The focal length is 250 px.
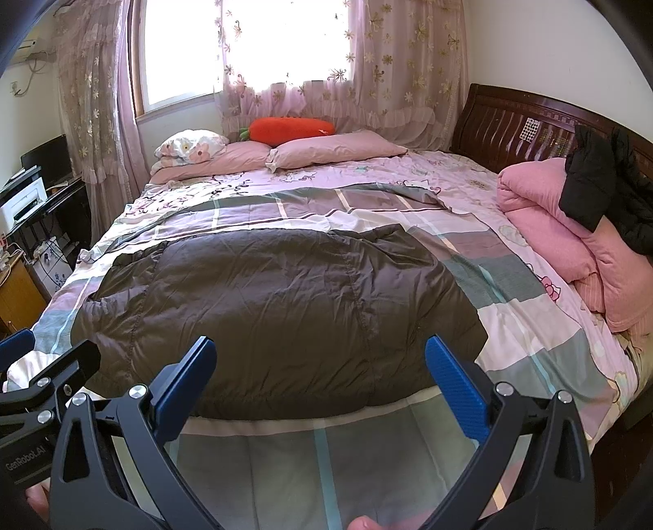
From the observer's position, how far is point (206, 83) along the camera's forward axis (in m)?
1.175

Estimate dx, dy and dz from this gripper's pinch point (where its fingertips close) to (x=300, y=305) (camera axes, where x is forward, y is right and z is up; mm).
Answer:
(153, -27, -7)

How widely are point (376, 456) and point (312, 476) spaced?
3.26 inches

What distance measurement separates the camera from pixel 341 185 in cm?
94.5

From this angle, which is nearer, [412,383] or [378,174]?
[412,383]

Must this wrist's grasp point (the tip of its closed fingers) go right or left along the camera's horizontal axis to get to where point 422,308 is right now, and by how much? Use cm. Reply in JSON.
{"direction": "right", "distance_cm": 12.1}

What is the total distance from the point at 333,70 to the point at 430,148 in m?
0.876

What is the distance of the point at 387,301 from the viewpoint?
0.296 meters

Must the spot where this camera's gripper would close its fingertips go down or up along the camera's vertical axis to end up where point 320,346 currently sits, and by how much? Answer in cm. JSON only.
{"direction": "down", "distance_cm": 5.0}

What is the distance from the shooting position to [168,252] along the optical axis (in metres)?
0.337

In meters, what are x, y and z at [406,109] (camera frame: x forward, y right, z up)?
(1.399, 0.571, 1.081)

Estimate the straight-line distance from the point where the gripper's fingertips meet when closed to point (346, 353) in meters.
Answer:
0.149

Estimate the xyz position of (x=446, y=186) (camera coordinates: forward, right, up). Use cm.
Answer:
(92.5, 52.1, 33.9)

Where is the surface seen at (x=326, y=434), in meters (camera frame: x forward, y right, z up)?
(0.271, 0.005, -0.215)

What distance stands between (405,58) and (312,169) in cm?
108.7

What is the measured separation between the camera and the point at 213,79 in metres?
1.146

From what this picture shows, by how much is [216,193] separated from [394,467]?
1.032 metres

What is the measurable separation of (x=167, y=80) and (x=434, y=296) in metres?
1.964

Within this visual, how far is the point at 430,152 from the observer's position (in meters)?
1.426

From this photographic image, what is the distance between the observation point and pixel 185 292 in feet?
0.957

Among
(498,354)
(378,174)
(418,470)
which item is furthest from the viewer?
(378,174)

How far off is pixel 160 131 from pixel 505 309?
1.987m

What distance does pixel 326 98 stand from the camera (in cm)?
133.8

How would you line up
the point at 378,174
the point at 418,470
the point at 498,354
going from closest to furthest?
the point at 418,470
the point at 498,354
the point at 378,174

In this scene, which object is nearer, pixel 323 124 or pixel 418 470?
pixel 418 470

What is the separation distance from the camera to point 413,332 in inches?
10.86

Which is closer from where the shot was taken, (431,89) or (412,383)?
(412,383)
